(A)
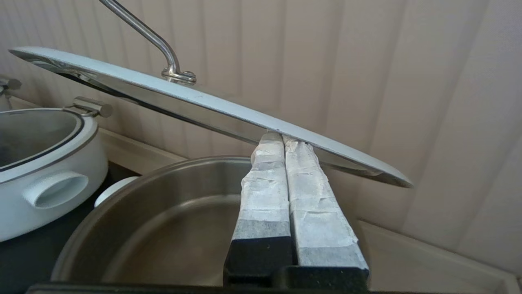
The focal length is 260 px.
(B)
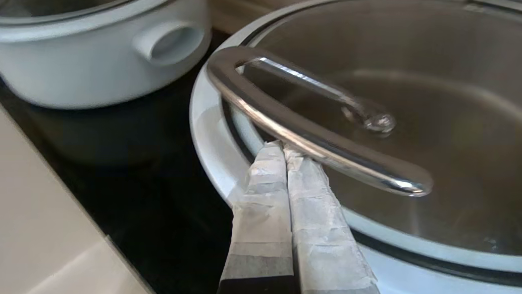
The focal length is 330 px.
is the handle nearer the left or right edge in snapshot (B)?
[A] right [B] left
B
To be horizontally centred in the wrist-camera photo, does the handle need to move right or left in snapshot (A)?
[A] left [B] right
B
